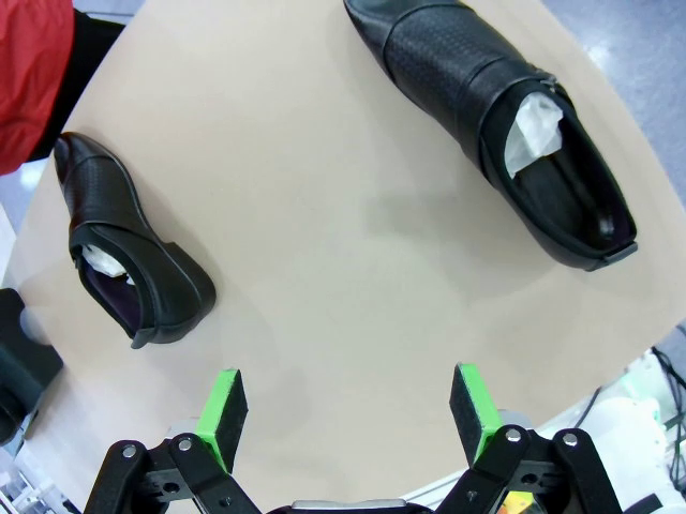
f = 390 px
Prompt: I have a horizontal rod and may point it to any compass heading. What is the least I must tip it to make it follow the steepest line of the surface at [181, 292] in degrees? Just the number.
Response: 87

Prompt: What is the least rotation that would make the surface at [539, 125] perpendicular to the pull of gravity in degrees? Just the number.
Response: 42

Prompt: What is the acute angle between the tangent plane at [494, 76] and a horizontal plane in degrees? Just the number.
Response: 42

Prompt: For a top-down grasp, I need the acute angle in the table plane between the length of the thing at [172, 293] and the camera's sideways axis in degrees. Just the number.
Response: 47

